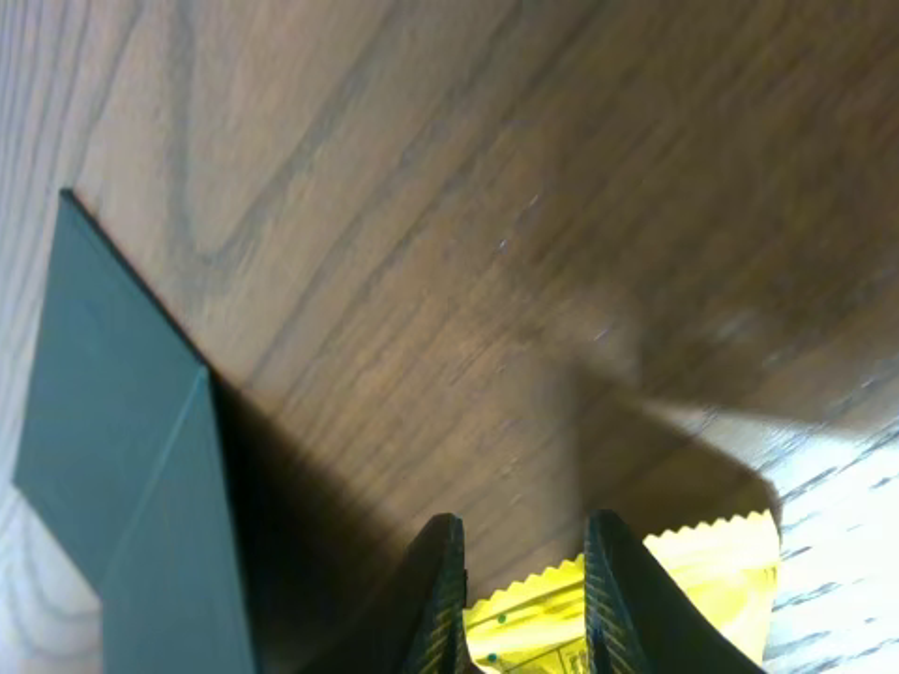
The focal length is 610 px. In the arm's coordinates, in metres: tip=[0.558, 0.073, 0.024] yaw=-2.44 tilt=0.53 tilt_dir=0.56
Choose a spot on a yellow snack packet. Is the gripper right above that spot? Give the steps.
Yellow snack packet: pixel (720, 558)
Where the gripper would land: (599, 460)
Error right in the picture ≈ 0.026 m
Error up in the picture ≈ -0.008 m
Picture right, in the arm's axes = (cos(yaw), sin(yaw)) = (cos(-2.44), sin(-2.44)) = (-0.764, -0.645)
Picture up, in the arm's axes = (-sin(yaw), cos(yaw)) = (0.645, -0.764)
Move = error right × picture right + error up × picture up = 0.026 × (-0.764, -0.645) + (-0.008) × (0.645, -0.764) = (-0.025, -0.011) m
Target = tip + move = (0.558, 0.073) + (-0.025, -0.011) = (0.533, 0.062) m
Distance to move = √((-0.025)² + (-0.011)²) = 0.027 m
Lined up (within 0.02 m)? 0.027 ≥ 0.02, so no
